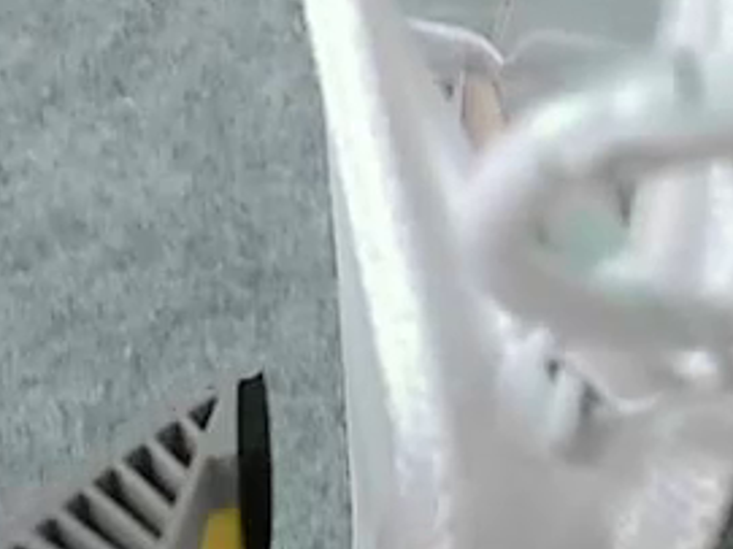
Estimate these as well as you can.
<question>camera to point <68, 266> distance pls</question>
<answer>around 29.7 cm</answer>
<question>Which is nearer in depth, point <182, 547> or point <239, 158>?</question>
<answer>point <182, 547></answer>
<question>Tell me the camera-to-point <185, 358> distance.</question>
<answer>around 28.9 cm</answer>
